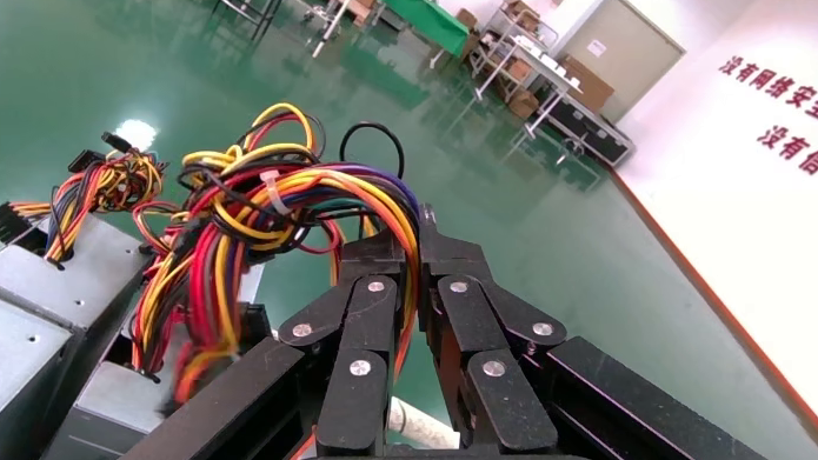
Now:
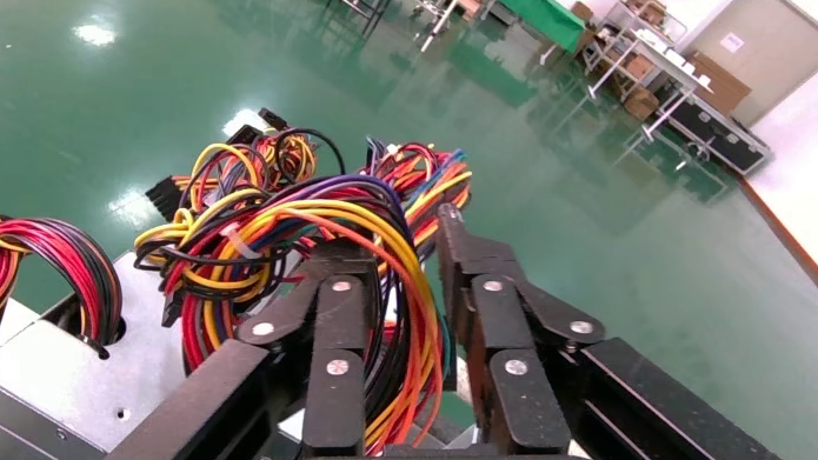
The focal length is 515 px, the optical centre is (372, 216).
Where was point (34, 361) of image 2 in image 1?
out of view
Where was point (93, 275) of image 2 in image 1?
out of view
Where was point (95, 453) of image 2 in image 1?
out of view
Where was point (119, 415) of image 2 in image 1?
out of view
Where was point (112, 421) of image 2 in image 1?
out of view
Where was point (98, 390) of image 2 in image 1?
out of view
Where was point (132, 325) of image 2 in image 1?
out of view
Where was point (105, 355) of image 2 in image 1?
out of view
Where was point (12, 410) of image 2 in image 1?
out of view
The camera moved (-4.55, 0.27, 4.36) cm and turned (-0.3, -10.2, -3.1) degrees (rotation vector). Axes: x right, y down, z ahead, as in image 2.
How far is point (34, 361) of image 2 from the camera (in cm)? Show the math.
Match in image 1: out of view, so can't triangulate
Depth ≈ 18.5 cm
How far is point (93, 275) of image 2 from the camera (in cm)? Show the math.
Match in image 1: out of view, so can't triangulate
Depth ≈ 20.4 cm
